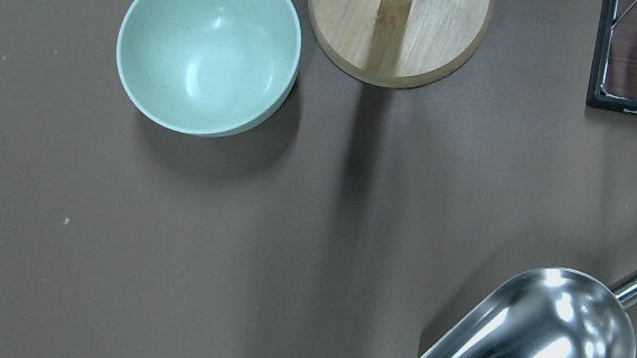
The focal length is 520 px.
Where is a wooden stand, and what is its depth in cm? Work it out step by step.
Location: (401, 5)
Opposite edges: (310, 12), (490, 12)
Size in the image = 490 - 310 = 180 px
Actual size ≈ 14.4 cm
Depth = focal length × actual size / size in the image = 520 × 14.4 / 180 = 41.6 cm
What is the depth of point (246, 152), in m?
0.415
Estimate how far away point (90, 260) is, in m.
0.408
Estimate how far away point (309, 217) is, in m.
0.403
